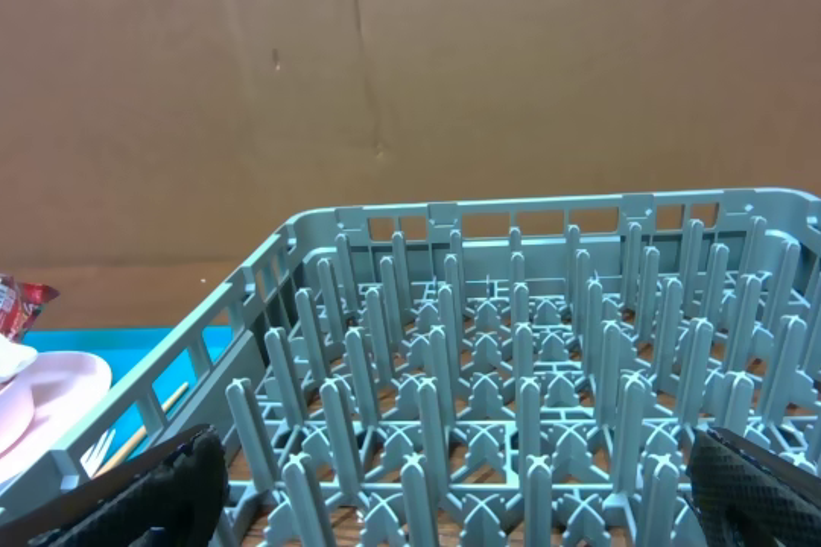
the pink plate seen at x=69, y=374 separation from fingertips (cm): 44.6
